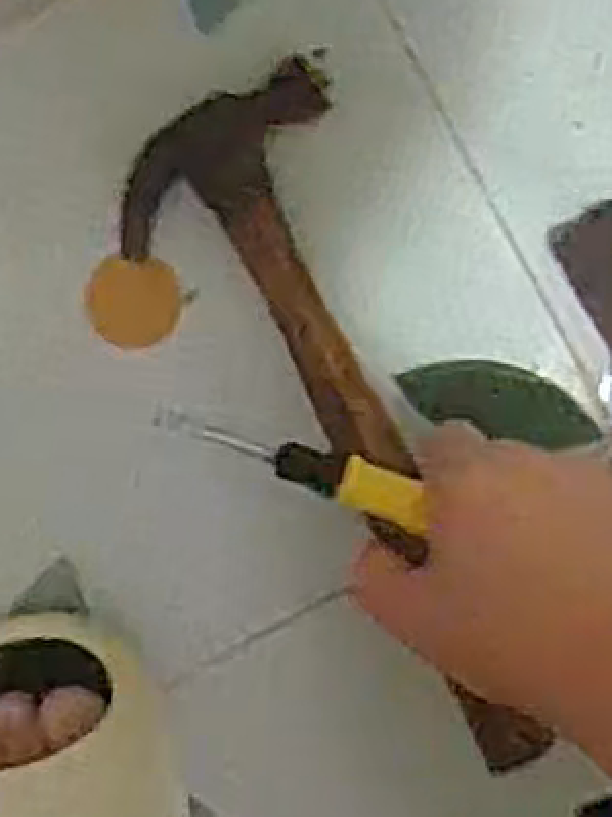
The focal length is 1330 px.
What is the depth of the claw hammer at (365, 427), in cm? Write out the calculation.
Opposite edges: (266, 75), (501, 775)
Physical size across the view ~ 29.0 cm
Size in pixels = sqrt((501 - 266)**2 + (775 - 75)**2) = 738 px
Depth = focal length * physical size / size in pixels = 1330 * 29.0 / 738 = 52.3 cm
